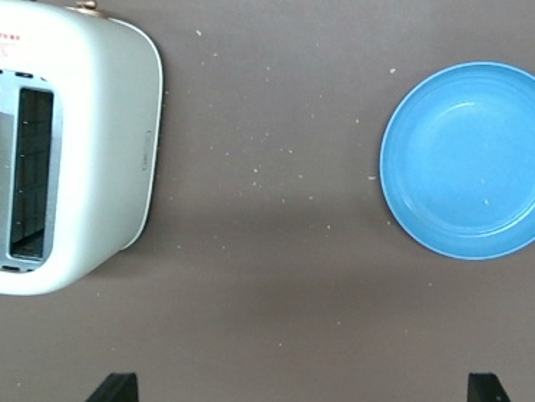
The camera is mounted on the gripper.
To protect a centred gripper from the toaster, on which side should a bumper pad go, right or left? left
To approach the toaster from its side facing away from the gripper, should you come in from the left or right, in the camera's view? left
